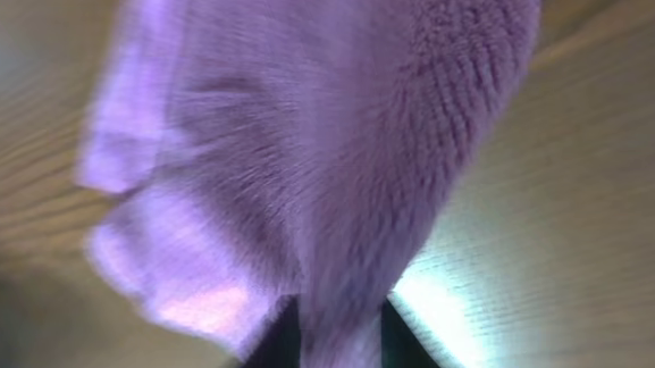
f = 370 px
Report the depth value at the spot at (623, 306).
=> About 0.191 m.
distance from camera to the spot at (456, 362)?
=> About 0.224 m.
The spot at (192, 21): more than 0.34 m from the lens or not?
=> No.
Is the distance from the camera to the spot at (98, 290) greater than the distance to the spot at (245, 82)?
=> Yes.
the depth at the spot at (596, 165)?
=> About 0.176 m.
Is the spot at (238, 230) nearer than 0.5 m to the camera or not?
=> Yes.
